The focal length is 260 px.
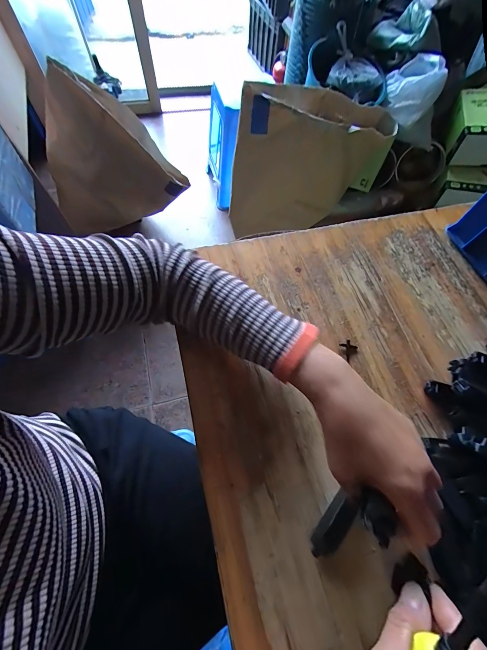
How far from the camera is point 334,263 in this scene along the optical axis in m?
0.371

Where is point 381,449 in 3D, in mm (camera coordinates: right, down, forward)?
(96, 87, 185)

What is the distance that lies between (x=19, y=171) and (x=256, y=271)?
803mm

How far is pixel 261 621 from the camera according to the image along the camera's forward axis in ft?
0.703

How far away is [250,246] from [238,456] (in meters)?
0.267

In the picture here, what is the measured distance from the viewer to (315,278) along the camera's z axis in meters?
0.359

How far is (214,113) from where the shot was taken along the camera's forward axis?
4.248ft

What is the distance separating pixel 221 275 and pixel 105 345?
950mm

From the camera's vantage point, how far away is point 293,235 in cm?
39.1

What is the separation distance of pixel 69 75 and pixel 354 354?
1.089m

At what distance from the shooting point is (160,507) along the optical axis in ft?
1.049

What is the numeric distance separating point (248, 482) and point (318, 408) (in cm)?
11.3

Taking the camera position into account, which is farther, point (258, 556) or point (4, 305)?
point (258, 556)

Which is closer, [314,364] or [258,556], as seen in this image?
[314,364]

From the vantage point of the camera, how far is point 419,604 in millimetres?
175

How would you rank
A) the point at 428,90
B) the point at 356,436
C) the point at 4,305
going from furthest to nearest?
1. the point at 428,90
2. the point at 356,436
3. the point at 4,305

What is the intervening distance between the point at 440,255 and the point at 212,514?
1.466 feet

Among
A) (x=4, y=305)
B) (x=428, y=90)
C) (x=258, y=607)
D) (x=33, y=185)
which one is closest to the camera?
(x=4, y=305)

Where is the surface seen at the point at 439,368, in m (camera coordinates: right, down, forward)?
(0.231, 0.051, 0.310)

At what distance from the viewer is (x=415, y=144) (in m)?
1.014

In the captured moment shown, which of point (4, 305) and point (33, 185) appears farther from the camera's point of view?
point (33, 185)

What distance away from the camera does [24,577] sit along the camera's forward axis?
0.163 metres

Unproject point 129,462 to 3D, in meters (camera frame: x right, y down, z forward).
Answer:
(-0.144, 0.173, 0.332)
